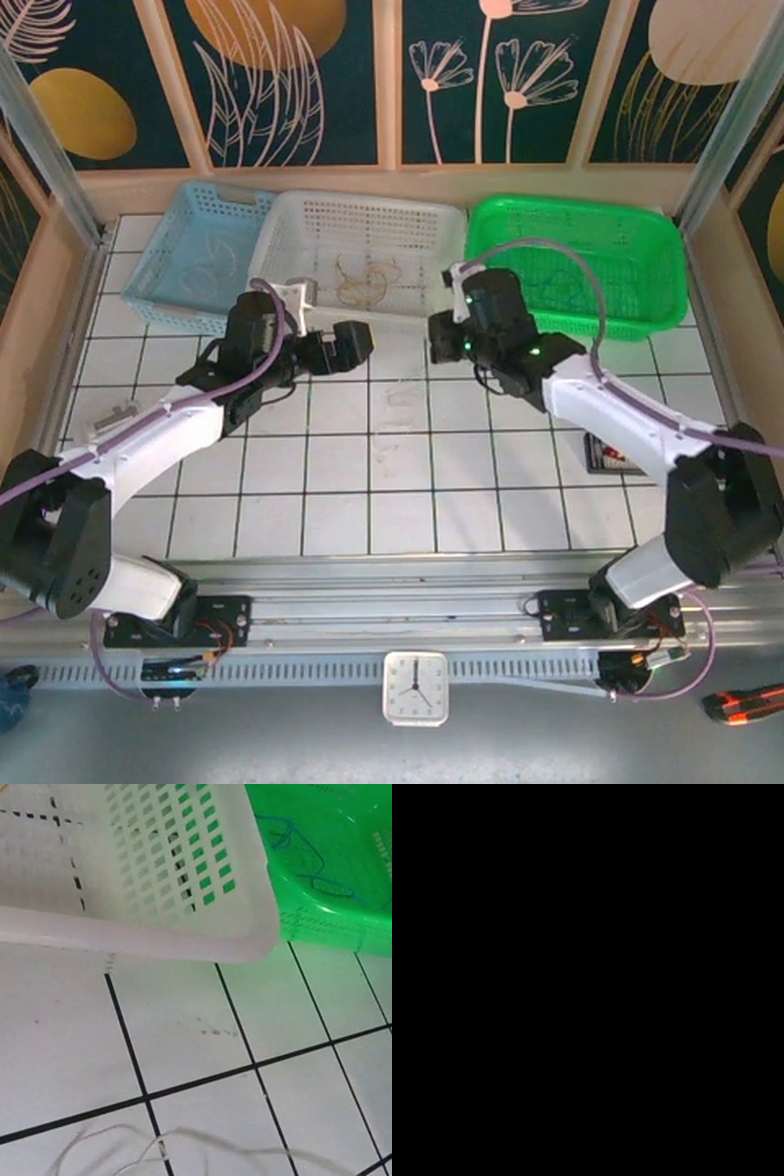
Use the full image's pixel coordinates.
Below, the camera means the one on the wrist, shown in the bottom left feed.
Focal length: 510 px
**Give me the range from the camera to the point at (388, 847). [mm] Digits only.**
625

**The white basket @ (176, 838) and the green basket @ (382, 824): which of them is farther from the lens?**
green basket

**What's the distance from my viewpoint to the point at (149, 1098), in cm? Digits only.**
30.3

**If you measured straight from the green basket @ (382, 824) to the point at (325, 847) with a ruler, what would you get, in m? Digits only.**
0.111

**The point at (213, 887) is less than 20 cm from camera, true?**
Nope

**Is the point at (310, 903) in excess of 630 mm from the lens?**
Nope

